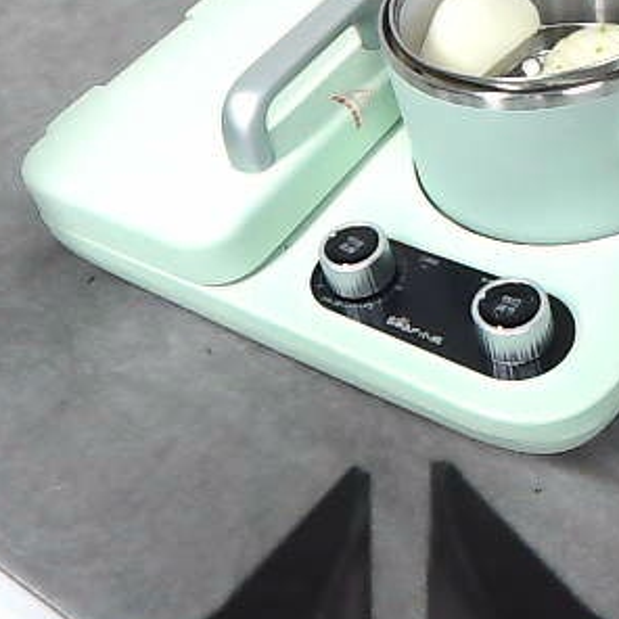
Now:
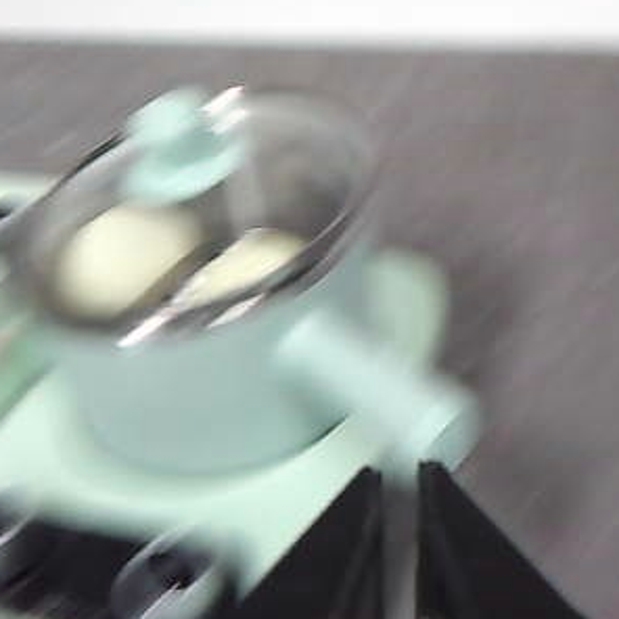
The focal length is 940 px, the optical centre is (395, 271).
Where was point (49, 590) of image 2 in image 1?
[393, 313]
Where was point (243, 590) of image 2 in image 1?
[568, 346]
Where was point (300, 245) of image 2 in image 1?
out of view
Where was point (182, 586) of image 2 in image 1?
[514, 324]
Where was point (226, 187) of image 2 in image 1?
out of view
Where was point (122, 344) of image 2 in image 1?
[485, 105]
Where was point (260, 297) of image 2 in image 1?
[618, 75]
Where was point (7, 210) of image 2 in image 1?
out of view
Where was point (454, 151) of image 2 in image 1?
out of view
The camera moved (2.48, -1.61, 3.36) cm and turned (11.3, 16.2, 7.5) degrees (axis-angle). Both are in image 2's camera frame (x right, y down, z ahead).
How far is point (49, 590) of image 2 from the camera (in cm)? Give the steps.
Match in image 1: (393, 313)
Lens distortion: small
Corrected for the turn = (393, 313) rotated by (-11.3, -16.2, -7.5) degrees = (134, 528)
Parallax in x = 134 - 49 = 85 px
Pixels from centre = 134 - 395 = -261 px
Depth = (focal length * move right - pixels from centre * move ahead) / parallax = (940 * 2.48 - (-261) * 3.36) / 85 = (2331.2 - (-876.96)) / 85 = 3208.16 / 85 = 37.7 cm
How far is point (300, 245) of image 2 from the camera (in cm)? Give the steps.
Match in image 1: out of view, so can't triangulate
Depth: about 40.9 cm
